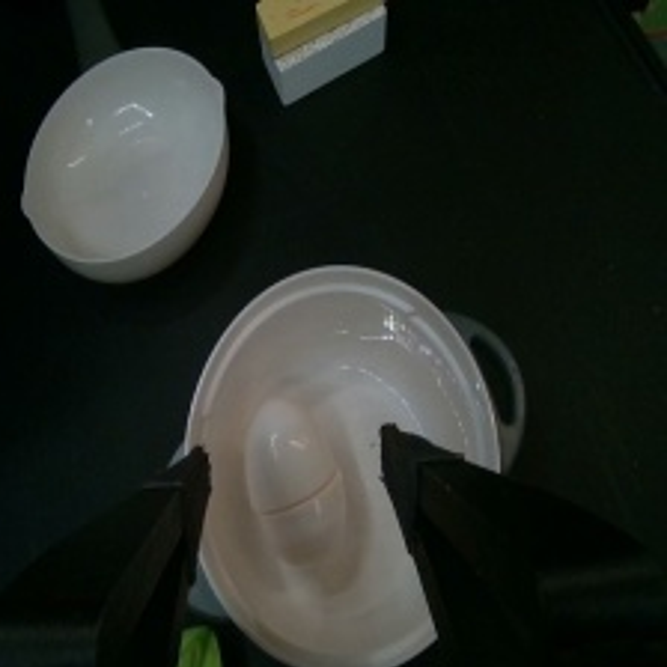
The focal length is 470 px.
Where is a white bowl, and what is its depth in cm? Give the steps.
Position in the image: (126, 165)
Edges: (63, 94), (202, 233)
Apparent size = √((202 - 63)² + (233 - 94)²) = 197 px
True size ≈ 11.4 cm
Distance = focal length · true size / apparent size = 470 · 11.4 / 197 = 27.2 cm
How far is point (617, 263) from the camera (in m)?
0.23
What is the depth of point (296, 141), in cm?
27.7
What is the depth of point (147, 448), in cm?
24.1
